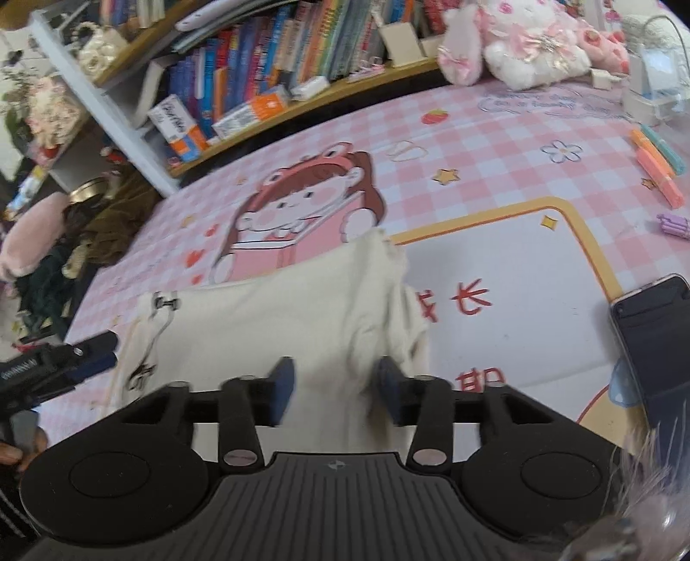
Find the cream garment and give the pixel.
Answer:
(276, 319)

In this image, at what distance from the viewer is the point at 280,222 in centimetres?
35.0

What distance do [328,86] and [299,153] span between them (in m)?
0.166

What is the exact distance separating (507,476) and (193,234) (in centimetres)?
48.0

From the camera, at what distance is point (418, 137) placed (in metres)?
0.340

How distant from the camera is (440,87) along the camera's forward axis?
413mm

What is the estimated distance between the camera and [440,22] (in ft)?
1.227

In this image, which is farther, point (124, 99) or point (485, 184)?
point (124, 99)

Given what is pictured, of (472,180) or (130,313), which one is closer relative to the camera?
(472,180)

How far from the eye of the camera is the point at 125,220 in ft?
1.890

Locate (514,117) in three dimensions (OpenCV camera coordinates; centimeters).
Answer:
(21.1, -19.8, 29.4)

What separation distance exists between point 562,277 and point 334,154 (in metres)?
0.318

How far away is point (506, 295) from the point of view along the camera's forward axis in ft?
0.614

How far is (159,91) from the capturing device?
51.0 cm

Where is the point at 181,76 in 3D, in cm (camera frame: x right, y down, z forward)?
(-31.3, -43.6, 50.6)

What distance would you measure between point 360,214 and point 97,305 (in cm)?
53.4

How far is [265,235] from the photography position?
0.347 m
